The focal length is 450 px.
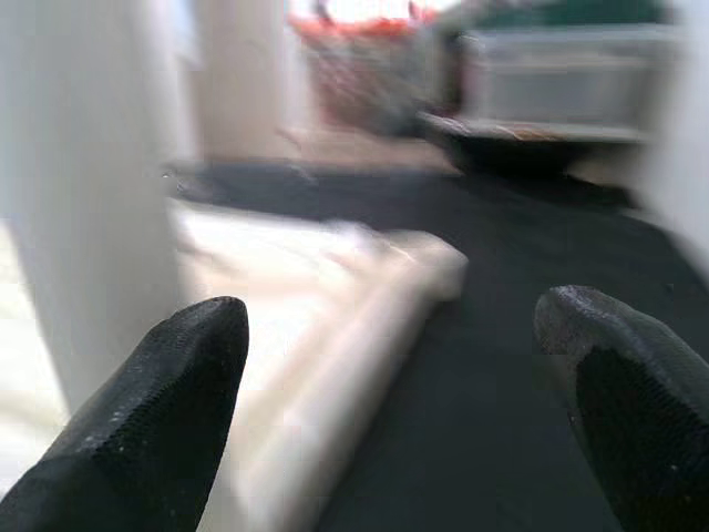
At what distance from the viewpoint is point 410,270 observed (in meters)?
0.432

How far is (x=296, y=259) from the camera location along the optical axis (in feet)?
1.551

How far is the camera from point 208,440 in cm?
7.6

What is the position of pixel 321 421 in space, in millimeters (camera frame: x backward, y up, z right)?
(-262, -94, -19)

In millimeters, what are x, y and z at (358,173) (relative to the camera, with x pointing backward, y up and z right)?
(-878, 172, 7)

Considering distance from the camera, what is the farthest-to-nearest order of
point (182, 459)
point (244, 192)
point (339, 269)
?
point (244, 192) → point (339, 269) → point (182, 459)

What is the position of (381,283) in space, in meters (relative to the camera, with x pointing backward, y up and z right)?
(-0.421, -0.020, 0.025)

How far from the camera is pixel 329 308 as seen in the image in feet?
1.264

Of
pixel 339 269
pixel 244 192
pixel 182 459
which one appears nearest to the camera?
pixel 182 459

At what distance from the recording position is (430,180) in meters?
0.844

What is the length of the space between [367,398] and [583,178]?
0.740m

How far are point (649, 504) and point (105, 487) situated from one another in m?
0.075

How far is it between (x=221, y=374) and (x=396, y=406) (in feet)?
0.760

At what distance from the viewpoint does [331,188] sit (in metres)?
0.818

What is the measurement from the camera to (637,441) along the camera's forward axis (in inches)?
2.62

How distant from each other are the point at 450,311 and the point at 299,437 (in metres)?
0.202

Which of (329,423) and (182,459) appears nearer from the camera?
(182,459)

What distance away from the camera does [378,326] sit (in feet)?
1.191

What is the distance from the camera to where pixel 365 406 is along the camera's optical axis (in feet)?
0.944

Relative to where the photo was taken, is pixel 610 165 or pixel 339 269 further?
pixel 610 165

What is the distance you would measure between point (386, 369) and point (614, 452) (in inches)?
10.14

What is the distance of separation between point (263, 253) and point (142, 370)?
0.427 meters

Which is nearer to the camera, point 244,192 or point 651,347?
point 651,347
